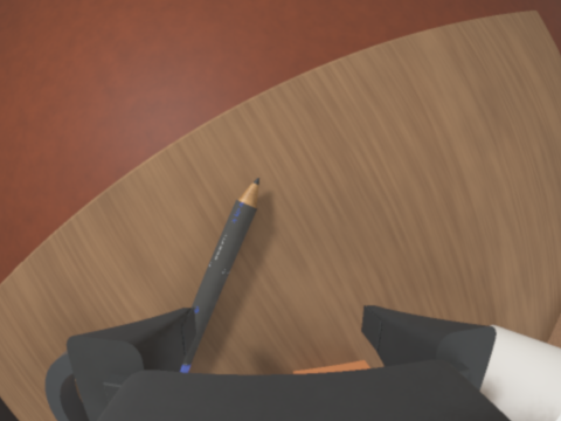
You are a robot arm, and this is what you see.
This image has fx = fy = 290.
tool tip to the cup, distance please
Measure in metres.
0.166 m.
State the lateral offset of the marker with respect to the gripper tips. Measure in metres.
Left by 0.030 m.
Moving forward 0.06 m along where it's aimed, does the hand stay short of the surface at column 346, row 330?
No.
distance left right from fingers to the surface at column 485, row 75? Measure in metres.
Right by 0.167 m.
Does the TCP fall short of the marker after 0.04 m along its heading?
No.
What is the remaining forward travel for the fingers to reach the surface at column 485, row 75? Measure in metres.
0.040 m.
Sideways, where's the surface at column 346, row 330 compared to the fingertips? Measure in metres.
Right by 0.045 m.
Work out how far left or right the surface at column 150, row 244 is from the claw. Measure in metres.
Left by 0.073 m.
